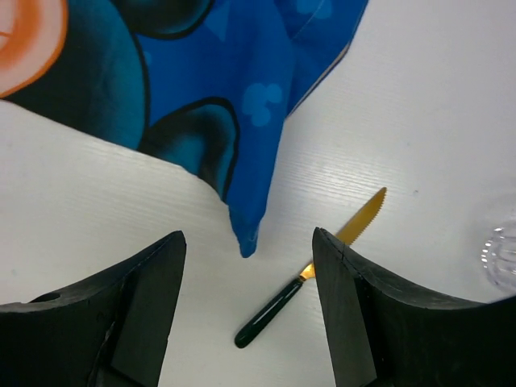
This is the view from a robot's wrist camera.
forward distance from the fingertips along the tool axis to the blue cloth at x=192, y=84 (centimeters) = 19
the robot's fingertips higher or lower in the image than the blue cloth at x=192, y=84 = lower
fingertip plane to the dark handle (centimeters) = 2
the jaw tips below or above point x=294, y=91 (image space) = below
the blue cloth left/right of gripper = left
